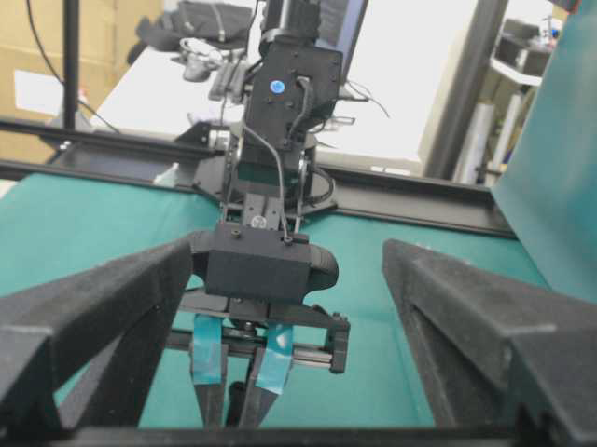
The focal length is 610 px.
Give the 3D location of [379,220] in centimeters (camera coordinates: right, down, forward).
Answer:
(12.1, -1.7, 86.1)

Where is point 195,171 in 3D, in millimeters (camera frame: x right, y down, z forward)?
(-147, -90, 898)

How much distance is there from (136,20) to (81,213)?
1840 mm

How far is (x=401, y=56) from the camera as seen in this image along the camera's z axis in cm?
280.0

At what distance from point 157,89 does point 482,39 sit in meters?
1.797

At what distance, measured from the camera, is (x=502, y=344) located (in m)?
0.090

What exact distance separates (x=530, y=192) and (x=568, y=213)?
0.407ft

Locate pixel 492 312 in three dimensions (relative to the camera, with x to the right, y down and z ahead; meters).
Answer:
(0.032, 0.013, 0.096)

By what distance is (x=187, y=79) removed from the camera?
163.5 centimetres

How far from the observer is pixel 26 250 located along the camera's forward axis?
64.3 centimetres

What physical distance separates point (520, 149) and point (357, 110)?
2.310 ft

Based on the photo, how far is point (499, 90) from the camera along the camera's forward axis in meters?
3.177

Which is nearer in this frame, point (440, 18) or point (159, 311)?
point (159, 311)

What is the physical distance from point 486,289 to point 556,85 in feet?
2.835

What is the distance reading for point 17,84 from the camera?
2.418 meters

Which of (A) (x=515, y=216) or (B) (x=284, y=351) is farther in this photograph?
(A) (x=515, y=216)

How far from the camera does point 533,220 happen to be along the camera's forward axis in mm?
846

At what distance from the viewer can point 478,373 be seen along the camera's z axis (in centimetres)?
11.8

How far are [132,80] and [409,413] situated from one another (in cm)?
128.0

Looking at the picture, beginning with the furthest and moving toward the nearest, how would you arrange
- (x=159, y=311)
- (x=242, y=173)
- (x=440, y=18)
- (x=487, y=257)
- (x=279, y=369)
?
(x=440, y=18) > (x=487, y=257) > (x=242, y=173) > (x=279, y=369) > (x=159, y=311)

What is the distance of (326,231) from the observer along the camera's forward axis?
2.631ft

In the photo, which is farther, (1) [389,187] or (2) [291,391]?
(1) [389,187]

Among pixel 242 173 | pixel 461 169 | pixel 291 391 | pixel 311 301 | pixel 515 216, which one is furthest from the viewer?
pixel 461 169
